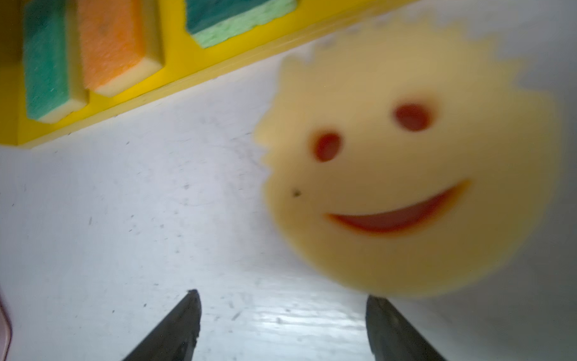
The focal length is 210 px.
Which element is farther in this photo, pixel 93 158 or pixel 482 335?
pixel 93 158

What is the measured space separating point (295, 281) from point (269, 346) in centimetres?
4.5

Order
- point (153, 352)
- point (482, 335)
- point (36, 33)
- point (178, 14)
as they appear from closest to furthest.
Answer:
point (153, 352)
point (482, 335)
point (178, 14)
point (36, 33)

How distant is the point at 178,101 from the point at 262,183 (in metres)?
0.101

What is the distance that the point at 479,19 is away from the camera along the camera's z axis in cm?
10.1

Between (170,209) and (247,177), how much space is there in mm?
78

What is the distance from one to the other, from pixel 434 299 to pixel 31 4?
0.408 m

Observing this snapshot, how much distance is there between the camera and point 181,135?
17.1 centimetres

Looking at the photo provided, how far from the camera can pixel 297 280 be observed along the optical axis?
132 mm

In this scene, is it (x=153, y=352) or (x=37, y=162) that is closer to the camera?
(x=153, y=352)

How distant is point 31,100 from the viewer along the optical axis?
0.666 feet

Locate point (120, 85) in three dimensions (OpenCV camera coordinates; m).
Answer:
(-0.138, -0.073, 0.171)

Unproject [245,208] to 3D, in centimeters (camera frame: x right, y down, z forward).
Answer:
(-3.0, 1.8, 14.7)

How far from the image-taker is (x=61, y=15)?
0.622 feet

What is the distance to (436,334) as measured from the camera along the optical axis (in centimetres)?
10.5

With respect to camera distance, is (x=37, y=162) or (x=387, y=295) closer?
(x=387, y=295)

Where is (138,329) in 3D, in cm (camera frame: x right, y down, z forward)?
(-13.0, 12.1, 18.3)

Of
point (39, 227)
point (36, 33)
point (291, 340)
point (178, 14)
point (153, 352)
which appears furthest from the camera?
point (39, 227)

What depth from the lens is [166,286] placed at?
17.2 centimetres

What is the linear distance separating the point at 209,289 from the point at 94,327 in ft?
0.502

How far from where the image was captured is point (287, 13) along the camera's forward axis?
12.4cm

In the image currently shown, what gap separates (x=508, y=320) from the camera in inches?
3.74

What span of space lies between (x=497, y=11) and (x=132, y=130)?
0.855ft
